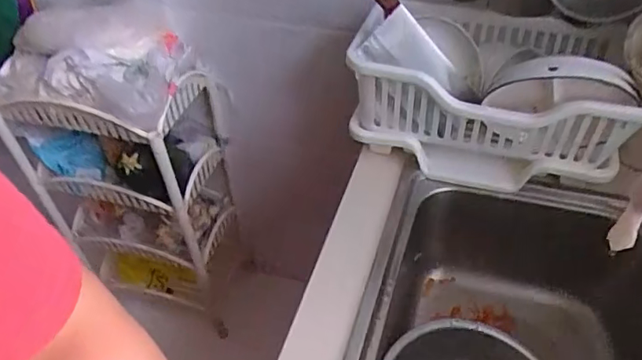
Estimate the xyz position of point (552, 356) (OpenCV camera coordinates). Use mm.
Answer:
(396, 303, 858)

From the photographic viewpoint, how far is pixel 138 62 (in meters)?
1.048

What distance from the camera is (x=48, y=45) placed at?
1083mm

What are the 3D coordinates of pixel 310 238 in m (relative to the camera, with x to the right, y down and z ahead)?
(-0.029, 0.172, 1.498)

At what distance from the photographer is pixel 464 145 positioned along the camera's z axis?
0.804 m

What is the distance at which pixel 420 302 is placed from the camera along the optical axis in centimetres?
92.8

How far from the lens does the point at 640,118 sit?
0.652 meters

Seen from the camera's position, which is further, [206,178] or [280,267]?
[280,267]

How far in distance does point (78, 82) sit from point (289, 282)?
838 millimetres

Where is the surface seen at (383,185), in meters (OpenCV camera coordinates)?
(0.108, 0.010, 0.887)

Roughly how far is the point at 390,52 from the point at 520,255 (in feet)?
1.297

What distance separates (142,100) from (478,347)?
2.442ft

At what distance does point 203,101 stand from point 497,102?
74.0 cm

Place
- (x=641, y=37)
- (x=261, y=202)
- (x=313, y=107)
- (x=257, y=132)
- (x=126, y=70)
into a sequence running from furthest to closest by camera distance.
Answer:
(x=261, y=202) > (x=257, y=132) > (x=313, y=107) > (x=126, y=70) > (x=641, y=37)

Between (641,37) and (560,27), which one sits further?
(560,27)

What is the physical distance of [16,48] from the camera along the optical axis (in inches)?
44.19

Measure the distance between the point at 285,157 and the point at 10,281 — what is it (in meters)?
1.046

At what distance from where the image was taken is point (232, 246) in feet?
5.393

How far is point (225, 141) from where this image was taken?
1320mm

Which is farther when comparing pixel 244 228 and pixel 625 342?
pixel 244 228

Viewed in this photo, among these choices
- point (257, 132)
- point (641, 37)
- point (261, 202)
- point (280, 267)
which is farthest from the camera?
point (280, 267)

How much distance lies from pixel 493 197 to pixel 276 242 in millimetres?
863

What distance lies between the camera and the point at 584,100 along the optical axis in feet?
2.150
